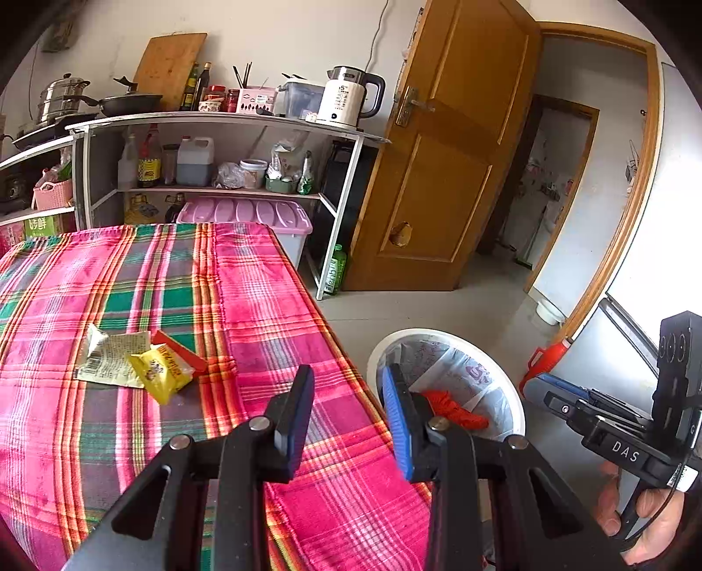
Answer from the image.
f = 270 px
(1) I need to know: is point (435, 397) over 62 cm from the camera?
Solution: nope
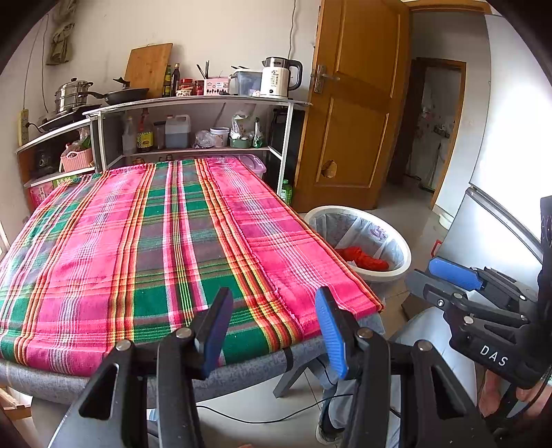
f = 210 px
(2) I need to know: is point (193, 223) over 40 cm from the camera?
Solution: nope
